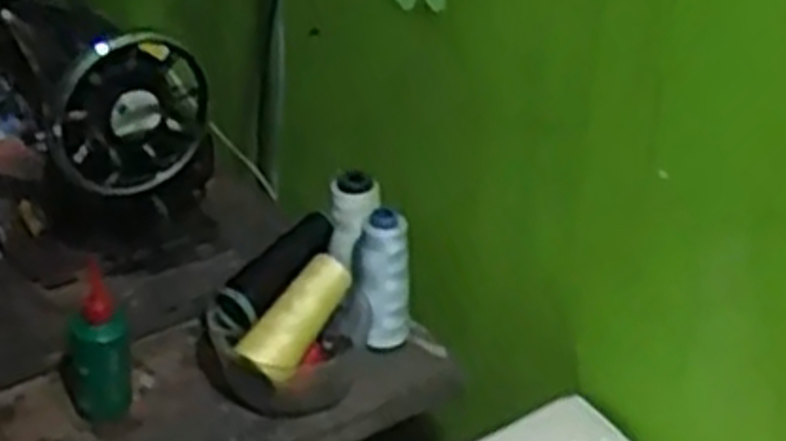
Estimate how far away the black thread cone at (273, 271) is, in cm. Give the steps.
Endpoints: (221, 323), (328, 217)
Real size: about 11.7 cm
Size in pixels = sqrt((328 - 221)^2 + (323 - 217)^2) = 151 px
Focal length: about 1160 px
Depth = focal length * real size / size in pixels = 1160 * 11.7 / 151 = 89.9 cm
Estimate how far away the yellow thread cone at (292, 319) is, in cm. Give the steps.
Endpoints: (347, 268), (256, 370)
Real size: about 10.4 cm
Size in pixels = sqrt((347 - 256)^2 + (370 - 268)^2) = 137 px
Depth = focal length * real size / size in pixels = 1160 * 10.4 / 137 = 88.1 cm
